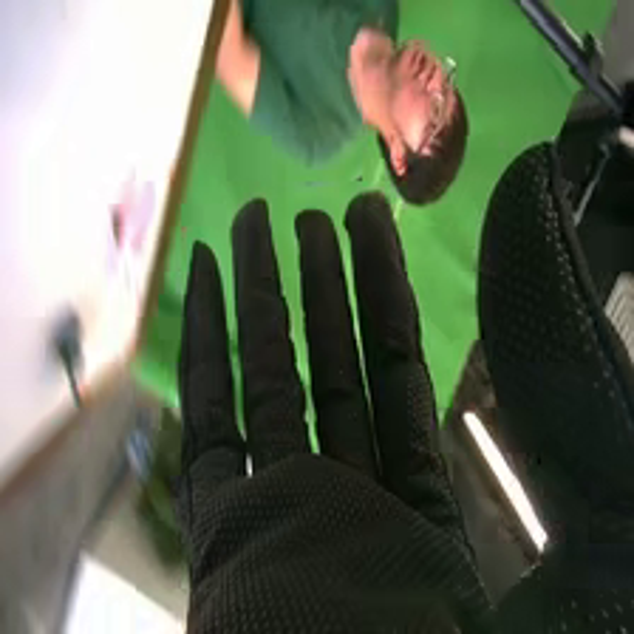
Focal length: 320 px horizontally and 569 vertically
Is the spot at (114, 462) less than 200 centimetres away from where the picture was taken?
no
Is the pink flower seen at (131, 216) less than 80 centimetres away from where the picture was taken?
yes
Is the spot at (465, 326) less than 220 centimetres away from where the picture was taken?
yes
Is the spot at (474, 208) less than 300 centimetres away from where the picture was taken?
yes
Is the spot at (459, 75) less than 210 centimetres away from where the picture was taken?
yes
